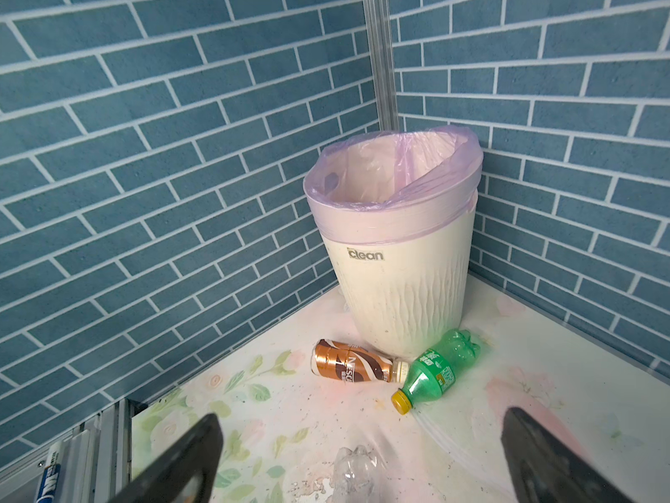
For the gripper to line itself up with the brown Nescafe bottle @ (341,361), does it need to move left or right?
left
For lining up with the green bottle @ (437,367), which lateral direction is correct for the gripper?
right
